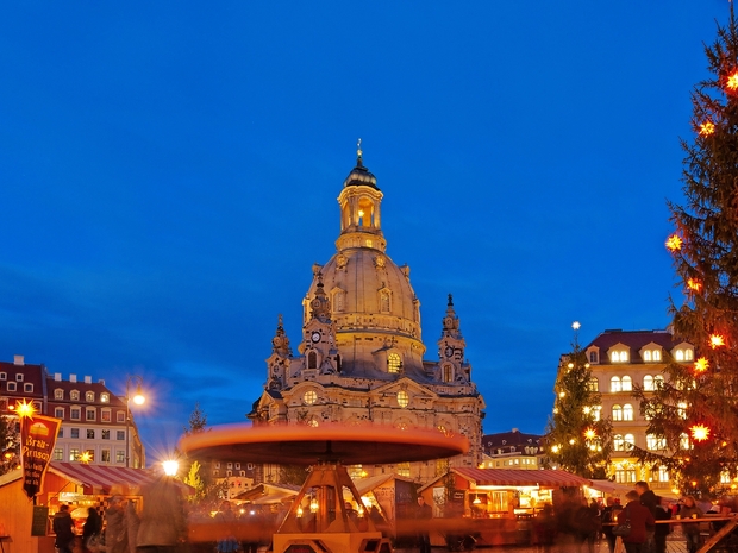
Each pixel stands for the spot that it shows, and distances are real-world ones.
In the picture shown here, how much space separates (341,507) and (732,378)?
8.75 metres

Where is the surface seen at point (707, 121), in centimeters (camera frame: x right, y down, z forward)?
(763, -349, 2167)

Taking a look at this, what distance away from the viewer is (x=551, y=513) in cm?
2912

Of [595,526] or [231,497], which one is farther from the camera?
[231,497]

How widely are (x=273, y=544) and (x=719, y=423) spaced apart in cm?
936

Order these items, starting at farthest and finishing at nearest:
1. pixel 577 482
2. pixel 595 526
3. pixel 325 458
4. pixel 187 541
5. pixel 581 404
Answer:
pixel 581 404 → pixel 577 482 → pixel 595 526 → pixel 325 458 → pixel 187 541

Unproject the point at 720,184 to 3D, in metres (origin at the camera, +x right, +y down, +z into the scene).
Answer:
(7.75, -2.02, 21.16)

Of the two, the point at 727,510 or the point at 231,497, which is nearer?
the point at 727,510

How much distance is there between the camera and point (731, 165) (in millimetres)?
21182

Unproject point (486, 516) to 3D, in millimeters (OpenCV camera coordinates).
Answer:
(4810, 9865, 39848)

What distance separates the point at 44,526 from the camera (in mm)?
25521

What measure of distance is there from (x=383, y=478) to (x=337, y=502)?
23.7 metres

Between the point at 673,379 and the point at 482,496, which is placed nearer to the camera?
the point at 673,379

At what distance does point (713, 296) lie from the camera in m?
21.0

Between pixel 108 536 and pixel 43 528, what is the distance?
9.45 metres

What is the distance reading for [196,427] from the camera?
5853cm

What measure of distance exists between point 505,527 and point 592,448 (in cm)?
2795

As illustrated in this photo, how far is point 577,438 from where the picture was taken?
5707cm

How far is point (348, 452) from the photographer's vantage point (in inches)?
791

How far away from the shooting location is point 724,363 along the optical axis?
20.6 meters

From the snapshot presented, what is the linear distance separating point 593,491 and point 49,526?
3491 cm

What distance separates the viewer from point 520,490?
146 ft

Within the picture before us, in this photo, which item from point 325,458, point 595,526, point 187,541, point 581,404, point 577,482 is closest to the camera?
point 187,541
